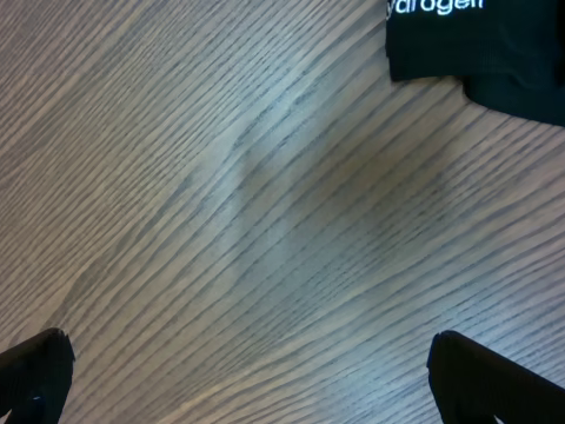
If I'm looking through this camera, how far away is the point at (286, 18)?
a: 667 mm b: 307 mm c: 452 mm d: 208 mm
d
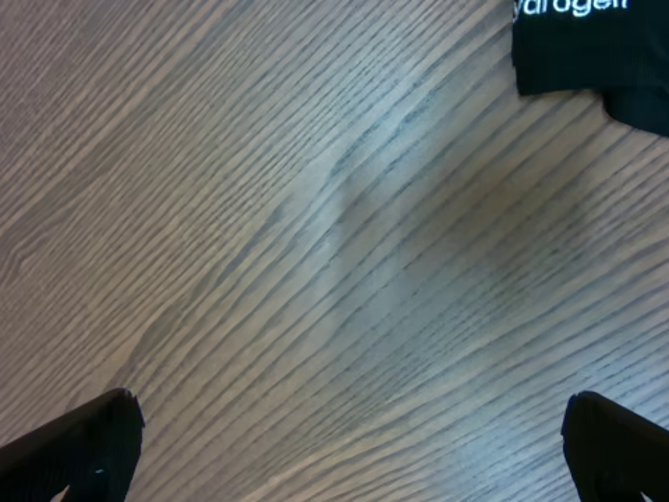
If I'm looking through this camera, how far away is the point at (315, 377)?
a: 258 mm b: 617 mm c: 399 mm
a
